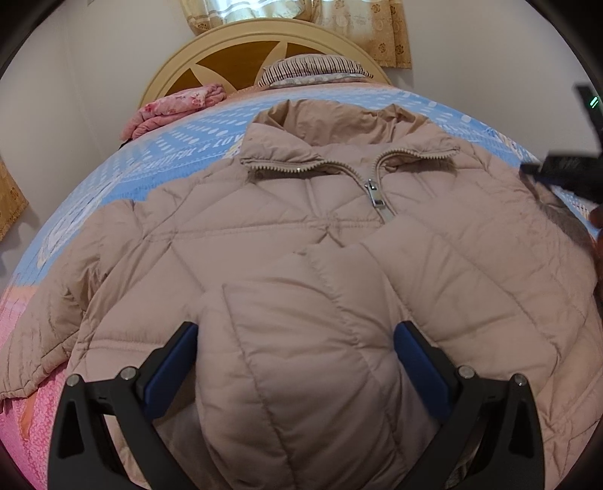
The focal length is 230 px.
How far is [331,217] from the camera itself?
0.538 ft

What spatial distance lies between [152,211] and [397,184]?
0.230 meters

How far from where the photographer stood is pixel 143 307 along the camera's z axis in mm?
114

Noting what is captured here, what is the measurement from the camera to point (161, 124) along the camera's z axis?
87.5cm

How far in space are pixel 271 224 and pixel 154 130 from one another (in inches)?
43.58

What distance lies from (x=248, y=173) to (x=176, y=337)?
0.178 meters

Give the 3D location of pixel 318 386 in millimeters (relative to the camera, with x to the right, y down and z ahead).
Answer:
(9, 48, 76)

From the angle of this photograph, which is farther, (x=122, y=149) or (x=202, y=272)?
(x=122, y=149)

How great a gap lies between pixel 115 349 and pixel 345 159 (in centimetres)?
26.0

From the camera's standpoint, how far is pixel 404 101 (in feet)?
1.752

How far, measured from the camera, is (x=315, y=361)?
0.269 feet

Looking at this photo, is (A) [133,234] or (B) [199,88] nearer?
(A) [133,234]

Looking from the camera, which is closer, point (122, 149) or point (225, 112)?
point (225, 112)

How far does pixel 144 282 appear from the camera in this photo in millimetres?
128

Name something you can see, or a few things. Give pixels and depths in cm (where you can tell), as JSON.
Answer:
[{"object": "beige quilted puffer jacket", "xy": [302, 234], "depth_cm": 15.0}, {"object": "blue patterned blanket", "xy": [181, 147], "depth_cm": 44.7}, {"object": "folded pink quilt", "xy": [177, 106], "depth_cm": 84.3}, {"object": "pink cover", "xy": [19, 414]}, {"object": "striped pillow", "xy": [313, 70], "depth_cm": 93.6}, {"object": "wooden headboard", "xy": [241, 57]}]

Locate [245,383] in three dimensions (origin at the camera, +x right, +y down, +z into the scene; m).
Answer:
(-0.018, 0.047, 0.076)

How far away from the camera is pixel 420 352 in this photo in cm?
7.6

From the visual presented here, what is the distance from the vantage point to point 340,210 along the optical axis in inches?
6.65
